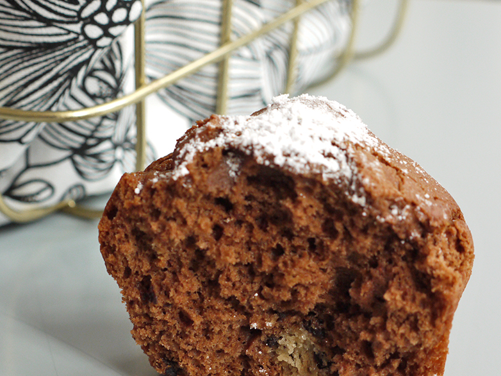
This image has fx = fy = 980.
[request] closer to camera: point 47,5 or the chocolate muffin? Use a full sentence.
[reply] Between point 47,5 and the chocolate muffin, the one more in the foreground is the chocolate muffin.
[request] Camera-to-point 270,223 range? Use a full sentence.
[reply] The estimated depth of point 270,223 from the camera is 18cm.
[request] Give me the depth of point 154,54. Use a full sentence.
[reply] Judging by eye, point 154,54 is 26cm from the camera.
[request] Find the depth of point 6,222. Use a full sentence.
[reply] The image puts point 6,222 at a depth of 25cm.
